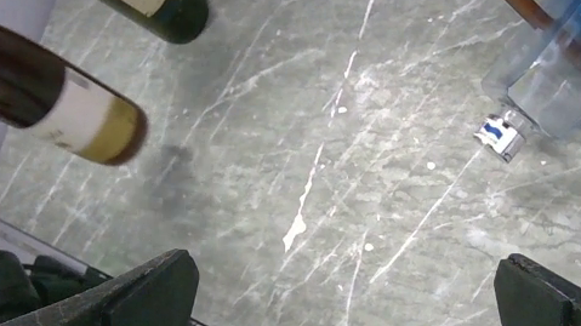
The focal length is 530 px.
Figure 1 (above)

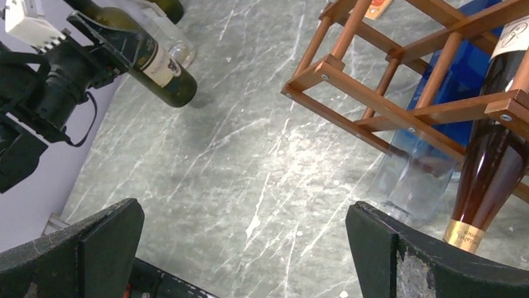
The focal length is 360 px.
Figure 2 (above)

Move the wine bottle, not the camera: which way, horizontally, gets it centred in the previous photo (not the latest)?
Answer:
right
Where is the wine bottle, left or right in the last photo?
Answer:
right
